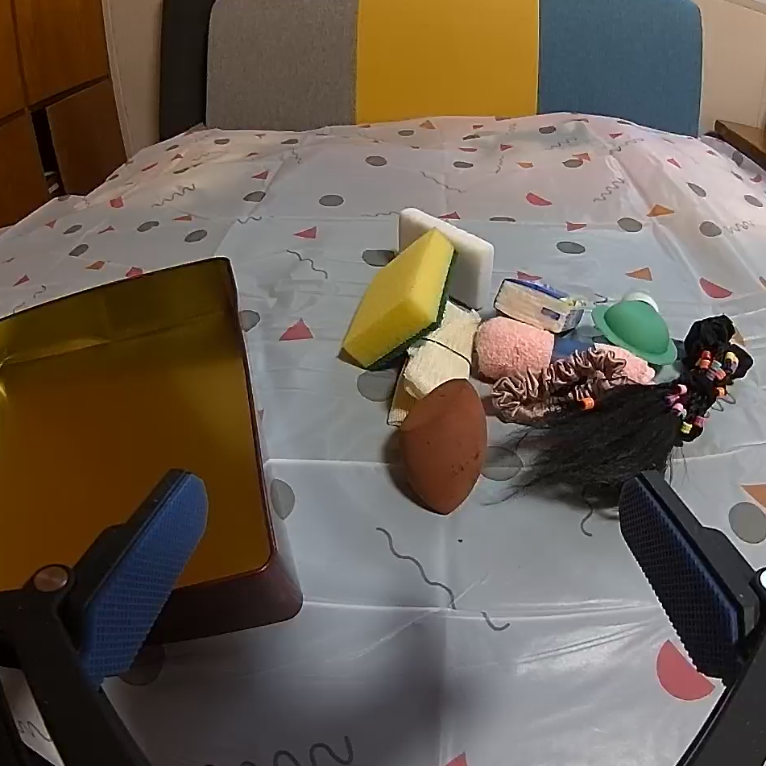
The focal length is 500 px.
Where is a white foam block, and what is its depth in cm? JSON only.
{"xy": [471, 268], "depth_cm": 39.0}
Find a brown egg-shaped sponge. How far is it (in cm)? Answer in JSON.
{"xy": [445, 428], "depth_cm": 25.0}
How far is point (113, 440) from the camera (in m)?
0.293
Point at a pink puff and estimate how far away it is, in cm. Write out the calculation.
Location: (511, 348)
Edges: (475, 351), (553, 340)
Span in the image = sqrt((553 - 475)^2 + (351 - 340)^2) = 79 px
Actual span ≈ 5.4 cm
Depth = focal length * actual span / span in the image = 500 * 5.4 / 79 = 34.2 cm
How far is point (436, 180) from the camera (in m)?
0.678
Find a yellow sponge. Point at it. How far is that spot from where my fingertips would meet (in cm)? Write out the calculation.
Where the fingertips would meet: pixel (416, 464), depth ≈ 12.9 cm
Yellow sponge: pixel (404, 297), depth ≈ 32.1 cm
Forward = object depth - fingertip depth = 32.1 - 12.9 = 19.2 cm
Right of the fingertips ≈ -0.6 cm
Down from the fingertips ≈ -5.6 cm
Distance = sqrt(forward^2 + right^2 + down^2) = sqrt(19.2^2 + (-0.6)^2 + (-5.6)^2) = 20.0 cm
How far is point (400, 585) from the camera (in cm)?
22.2
